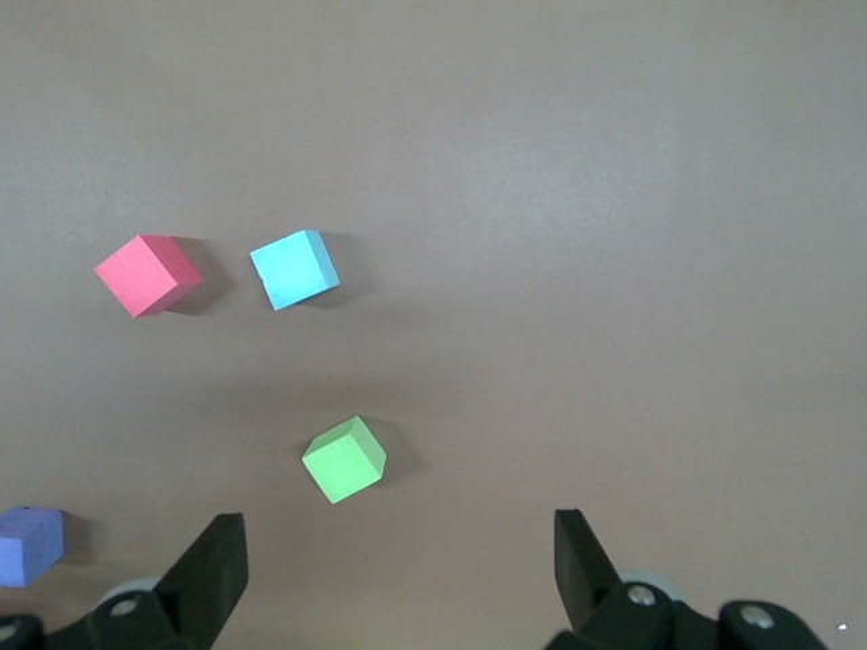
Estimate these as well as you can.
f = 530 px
Which side of the pink block at (149,274), right or left from the camera's view, can a gripper come in from sideways with no risk of bumping the light blue block at (293,267)? Return JSON.

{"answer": "left"}

Were this image turned on its side clockwise, would the purple block at (31,531) be shown below or above the light blue block at (293,267)? Return JSON.

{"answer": "above"}

Wedging a spacer between the purple block at (31,531) and the green block at (344,459), should it be placed just left or right of the green block at (344,459) in the image? Return JSON.

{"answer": "left"}

Cutting the photo along a vertical line between the pink block at (149,274) and the green block at (344,459), which half, right or left, would the green block at (344,459) end up in? Return JSON.

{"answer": "right"}

